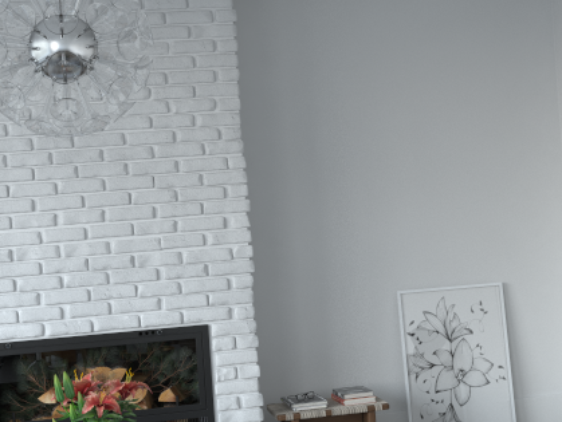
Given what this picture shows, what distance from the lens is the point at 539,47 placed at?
7.02m

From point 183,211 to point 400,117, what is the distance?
1.54m

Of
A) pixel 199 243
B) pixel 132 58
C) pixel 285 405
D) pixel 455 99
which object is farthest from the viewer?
pixel 455 99

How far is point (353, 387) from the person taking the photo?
258 inches

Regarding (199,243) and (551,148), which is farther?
(551,148)

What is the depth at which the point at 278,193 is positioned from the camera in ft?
22.1

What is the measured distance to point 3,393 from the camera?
5.92 metres

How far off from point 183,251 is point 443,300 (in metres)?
1.67

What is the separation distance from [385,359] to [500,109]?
1.62 meters

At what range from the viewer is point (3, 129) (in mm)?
5917

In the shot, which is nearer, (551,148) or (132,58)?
(132,58)

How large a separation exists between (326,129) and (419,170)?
0.60 m

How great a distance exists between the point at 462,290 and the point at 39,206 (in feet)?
8.16

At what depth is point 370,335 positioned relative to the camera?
6.83m

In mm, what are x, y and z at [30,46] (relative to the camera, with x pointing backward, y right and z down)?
(-3653, -763, -503)

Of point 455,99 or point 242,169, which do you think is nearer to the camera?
point 242,169

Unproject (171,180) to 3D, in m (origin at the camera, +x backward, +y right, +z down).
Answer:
(-6.05, -0.56, -0.16)

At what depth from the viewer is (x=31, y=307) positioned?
19.5 ft

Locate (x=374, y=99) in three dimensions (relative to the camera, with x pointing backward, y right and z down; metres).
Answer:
(-6.84, 0.54, -0.64)

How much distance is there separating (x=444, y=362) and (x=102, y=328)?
2037mm

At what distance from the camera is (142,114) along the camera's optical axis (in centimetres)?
605

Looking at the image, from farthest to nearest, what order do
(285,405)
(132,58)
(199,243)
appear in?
(285,405) > (199,243) > (132,58)

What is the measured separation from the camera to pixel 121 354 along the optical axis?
6018 millimetres
